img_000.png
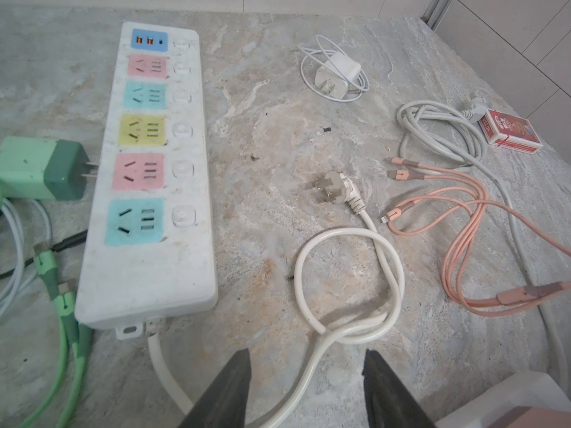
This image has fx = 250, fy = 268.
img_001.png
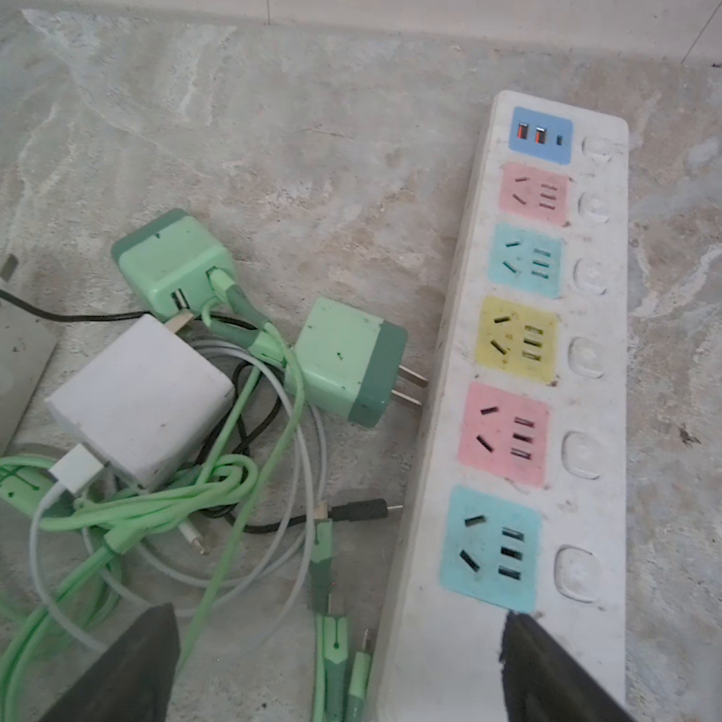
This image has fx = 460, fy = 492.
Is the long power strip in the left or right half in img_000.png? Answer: left
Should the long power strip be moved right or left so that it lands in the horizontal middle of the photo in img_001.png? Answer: left
